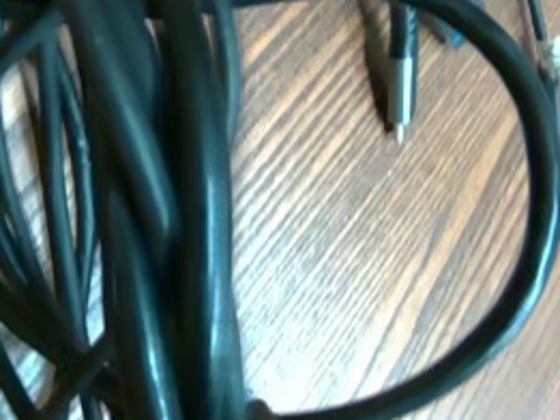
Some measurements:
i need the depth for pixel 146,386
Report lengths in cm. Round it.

approx. 7 centimeters

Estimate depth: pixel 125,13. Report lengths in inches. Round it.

approx. 3 inches

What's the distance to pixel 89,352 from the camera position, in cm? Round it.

approx. 13 centimeters

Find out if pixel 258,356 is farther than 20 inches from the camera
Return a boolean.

false

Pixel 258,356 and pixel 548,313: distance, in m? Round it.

approx. 0.15 meters

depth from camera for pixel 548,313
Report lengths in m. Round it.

approx. 0.29 meters

